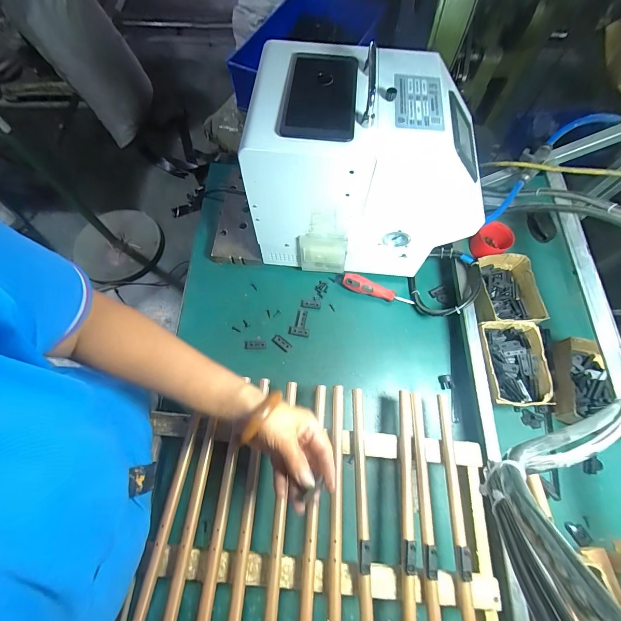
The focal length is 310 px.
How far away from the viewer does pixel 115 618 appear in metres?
0.341

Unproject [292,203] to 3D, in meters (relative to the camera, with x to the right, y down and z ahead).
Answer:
(-0.027, -0.155, 0.450)

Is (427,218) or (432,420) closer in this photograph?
(427,218)

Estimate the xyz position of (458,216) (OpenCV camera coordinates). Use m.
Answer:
(0.220, -0.139, 0.462)

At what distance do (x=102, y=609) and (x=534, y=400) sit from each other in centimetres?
62.1

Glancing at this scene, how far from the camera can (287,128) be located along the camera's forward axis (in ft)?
1.229

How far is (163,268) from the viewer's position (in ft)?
5.218

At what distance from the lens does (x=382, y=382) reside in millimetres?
554

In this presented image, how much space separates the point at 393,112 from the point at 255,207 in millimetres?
222

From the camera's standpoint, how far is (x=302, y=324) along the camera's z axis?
1.912 feet

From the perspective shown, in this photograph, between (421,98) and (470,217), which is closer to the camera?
(421,98)

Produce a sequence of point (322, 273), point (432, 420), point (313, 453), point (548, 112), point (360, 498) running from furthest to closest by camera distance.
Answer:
point (548, 112), point (322, 273), point (432, 420), point (360, 498), point (313, 453)

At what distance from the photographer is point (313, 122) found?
37.6 centimetres

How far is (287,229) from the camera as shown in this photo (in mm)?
506

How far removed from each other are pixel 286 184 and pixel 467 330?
38.8cm

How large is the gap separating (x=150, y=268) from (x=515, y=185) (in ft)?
5.118

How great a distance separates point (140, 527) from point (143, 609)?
105mm

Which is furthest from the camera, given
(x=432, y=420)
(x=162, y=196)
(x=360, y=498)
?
(x=162, y=196)

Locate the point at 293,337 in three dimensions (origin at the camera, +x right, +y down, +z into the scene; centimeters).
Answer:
(-3.1, 4.9, 57.4)

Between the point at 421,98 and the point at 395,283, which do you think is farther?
the point at 395,283

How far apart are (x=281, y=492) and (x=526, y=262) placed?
58.3 cm

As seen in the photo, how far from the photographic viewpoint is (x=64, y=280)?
0.969 ft

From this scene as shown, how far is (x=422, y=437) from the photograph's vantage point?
0.470 metres
